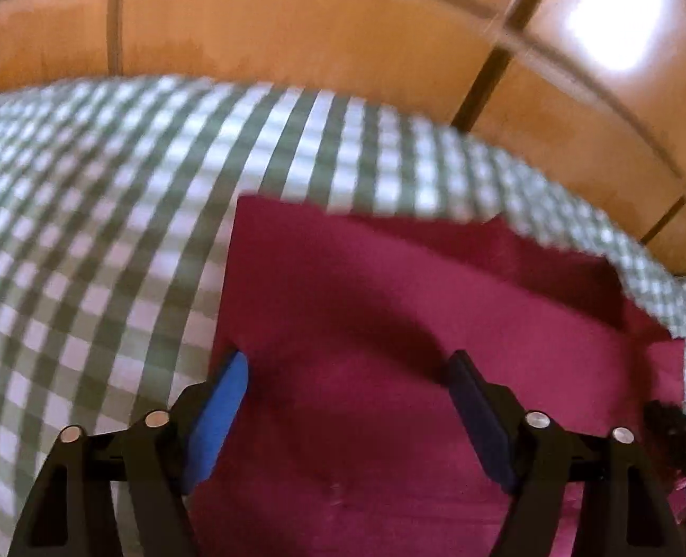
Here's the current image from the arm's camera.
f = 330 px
**Question:** Now find how far the spot at (79, 377) is from the spot at (234, 192). (Unit: centimetres) Leave out the unit.
**Answer:** 12.6

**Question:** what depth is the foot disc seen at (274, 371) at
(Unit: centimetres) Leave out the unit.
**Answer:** No foot disc visible

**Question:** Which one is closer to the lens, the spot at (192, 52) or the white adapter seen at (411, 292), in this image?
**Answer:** Not found

